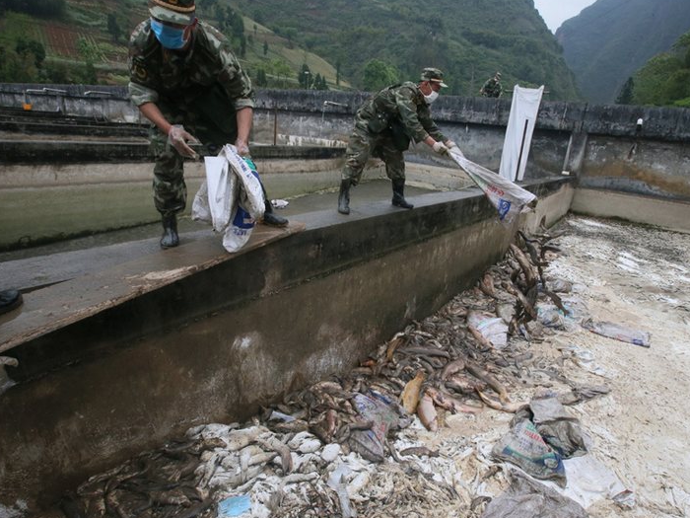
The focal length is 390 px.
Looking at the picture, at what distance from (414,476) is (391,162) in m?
2.98

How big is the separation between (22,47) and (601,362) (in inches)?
2350

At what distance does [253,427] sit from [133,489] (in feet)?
2.33

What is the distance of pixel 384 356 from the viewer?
3.66 metres

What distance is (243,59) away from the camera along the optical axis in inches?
2854

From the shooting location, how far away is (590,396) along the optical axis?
10.8 feet

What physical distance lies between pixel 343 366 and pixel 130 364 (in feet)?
5.86

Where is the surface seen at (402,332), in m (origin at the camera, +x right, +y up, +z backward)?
(0.62, -0.76, -4.06)

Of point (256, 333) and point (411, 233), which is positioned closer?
point (256, 333)

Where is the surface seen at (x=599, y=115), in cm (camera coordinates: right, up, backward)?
(713, 399, -1057)

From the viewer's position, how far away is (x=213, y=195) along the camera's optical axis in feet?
7.06

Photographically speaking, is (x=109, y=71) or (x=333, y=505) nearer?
(x=333, y=505)

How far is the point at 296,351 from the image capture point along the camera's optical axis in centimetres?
298

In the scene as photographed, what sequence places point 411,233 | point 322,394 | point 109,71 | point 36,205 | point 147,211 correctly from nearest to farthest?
point 322,394
point 411,233
point 36,205
point 147,211
point 109,71

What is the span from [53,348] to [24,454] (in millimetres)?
479

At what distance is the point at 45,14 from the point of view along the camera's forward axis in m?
71.9

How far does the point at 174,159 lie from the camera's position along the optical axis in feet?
8.46

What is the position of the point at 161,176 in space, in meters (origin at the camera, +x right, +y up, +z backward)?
(-1.15, 0.52, -2.58)

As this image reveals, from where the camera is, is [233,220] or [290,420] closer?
[233,220]

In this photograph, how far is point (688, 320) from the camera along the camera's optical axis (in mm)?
4859

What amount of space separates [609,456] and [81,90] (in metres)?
25.0

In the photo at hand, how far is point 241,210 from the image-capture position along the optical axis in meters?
2.30

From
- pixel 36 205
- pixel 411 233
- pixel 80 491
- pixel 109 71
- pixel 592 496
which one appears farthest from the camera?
pixel 109 71
